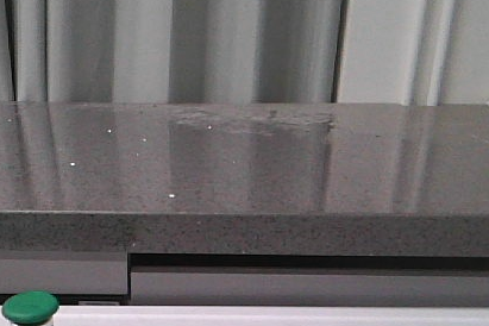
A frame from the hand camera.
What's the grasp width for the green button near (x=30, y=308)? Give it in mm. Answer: Roughly 37 millimetres
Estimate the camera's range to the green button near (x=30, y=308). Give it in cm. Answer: Roughly 40.0 centimetres
